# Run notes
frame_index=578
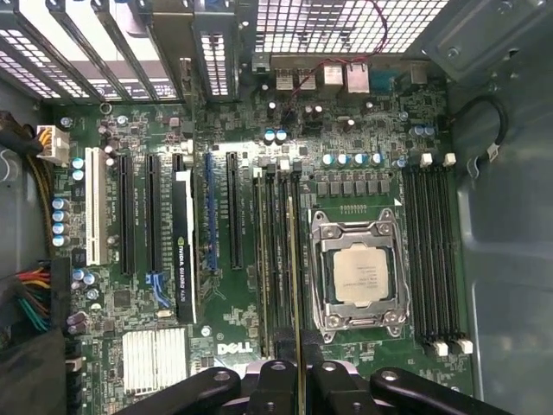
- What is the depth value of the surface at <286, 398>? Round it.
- 0.09 m.
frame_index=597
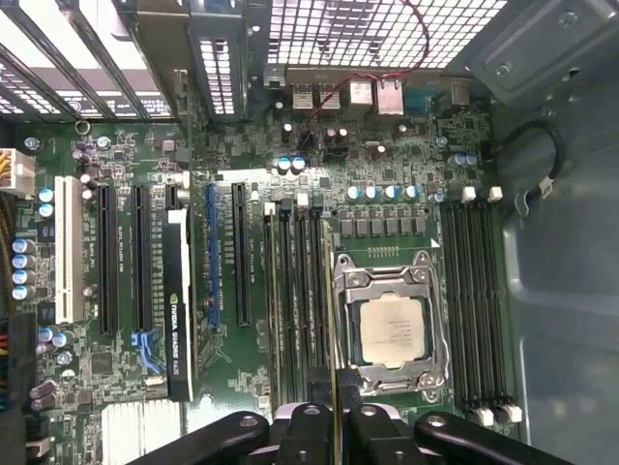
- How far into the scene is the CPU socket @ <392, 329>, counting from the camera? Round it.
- 0.25 m.
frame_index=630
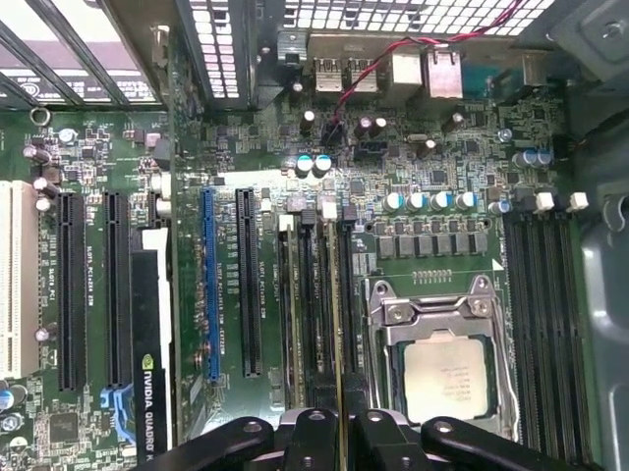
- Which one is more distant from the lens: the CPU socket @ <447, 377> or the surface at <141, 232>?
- The more distant is the CPU socket @ <447, 377>.
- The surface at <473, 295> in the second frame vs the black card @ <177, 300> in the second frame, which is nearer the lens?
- Pretty sure it's the black card @ <177, 300> in the second frame.
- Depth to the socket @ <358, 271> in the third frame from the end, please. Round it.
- Around 0.27 m.
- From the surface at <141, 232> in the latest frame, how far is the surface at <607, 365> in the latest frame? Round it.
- It's about 0.24 m.
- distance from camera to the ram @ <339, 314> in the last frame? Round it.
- About 0.19 m from the camera.
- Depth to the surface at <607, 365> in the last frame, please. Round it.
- 0.21 m, roughly.
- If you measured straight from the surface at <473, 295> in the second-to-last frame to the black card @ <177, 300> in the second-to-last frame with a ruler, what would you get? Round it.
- Close to 0.20 m.
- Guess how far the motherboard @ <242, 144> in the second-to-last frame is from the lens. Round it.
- 0.26 m from the camera.
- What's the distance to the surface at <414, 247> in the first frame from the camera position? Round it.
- It's about 0.28 m away.
